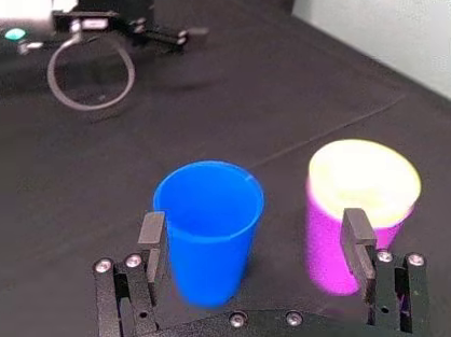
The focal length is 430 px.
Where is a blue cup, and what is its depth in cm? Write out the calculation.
Location: (209, 200)
Edges: (181, 292), (221, 161)
Size in pixels = √((221 - 181)² + (292 - 161)²) = 137 px
Physical size ≈ 9.2 cm
Distance from the camera = focal length × physical size / size in pixels = 430 × 9.2 / 137 = 28.9 cm
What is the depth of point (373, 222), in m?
0.235
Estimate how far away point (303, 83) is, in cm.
52.4
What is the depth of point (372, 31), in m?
0.913
